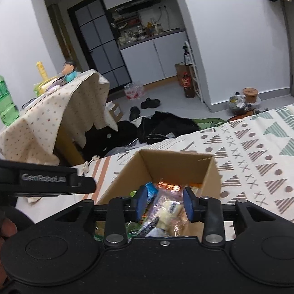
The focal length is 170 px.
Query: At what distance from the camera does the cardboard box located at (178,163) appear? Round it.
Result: 30 centimetres, roughly.
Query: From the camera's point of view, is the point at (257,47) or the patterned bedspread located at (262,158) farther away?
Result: The farther one is the point at (257,47).
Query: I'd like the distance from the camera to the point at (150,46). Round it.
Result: Looks like 210 centimetres.
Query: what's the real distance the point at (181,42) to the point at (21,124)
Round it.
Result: ~232 centimetres
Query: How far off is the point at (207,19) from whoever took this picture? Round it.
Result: I'd estimate 92 centimetres.
